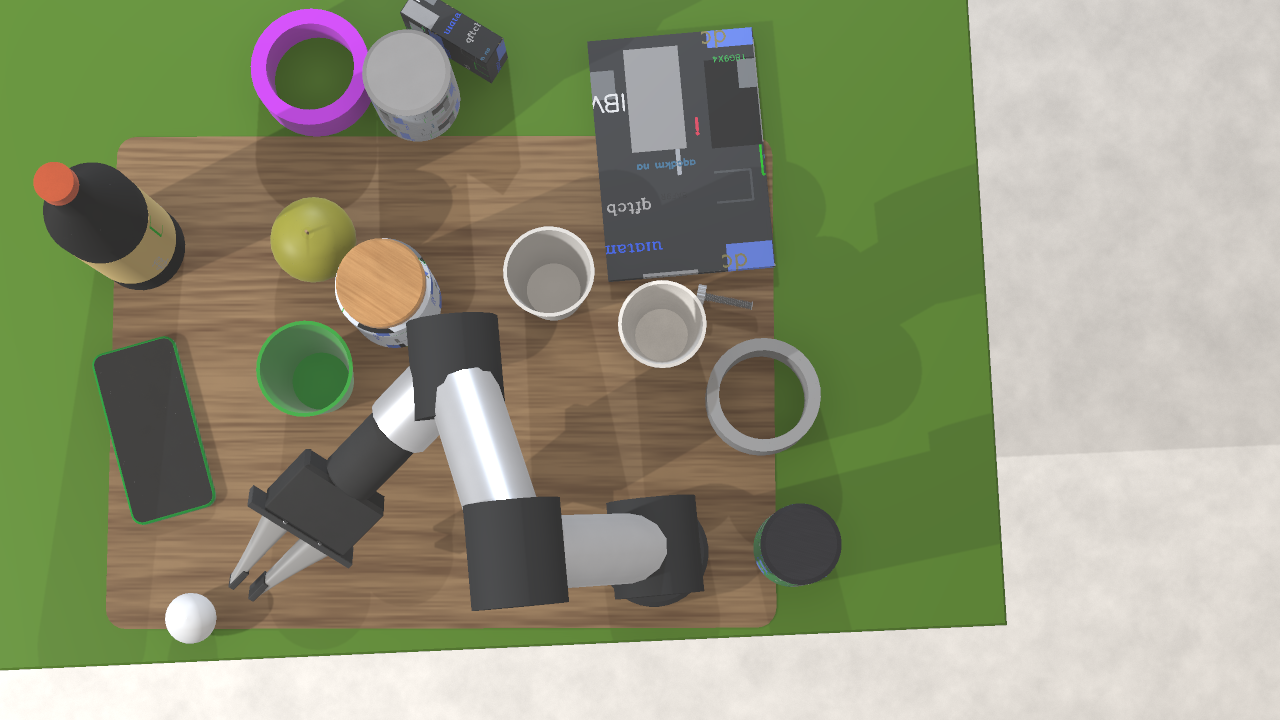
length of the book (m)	0.2
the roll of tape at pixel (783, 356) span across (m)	0.1
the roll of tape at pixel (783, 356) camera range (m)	1.9
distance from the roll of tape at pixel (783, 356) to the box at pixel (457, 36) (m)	0.4
